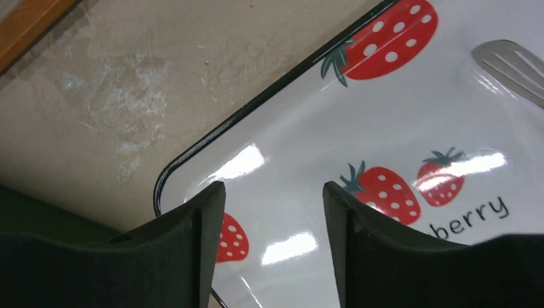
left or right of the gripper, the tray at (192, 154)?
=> left
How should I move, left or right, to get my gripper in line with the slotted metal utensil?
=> right
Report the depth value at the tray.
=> around 0.226 metres
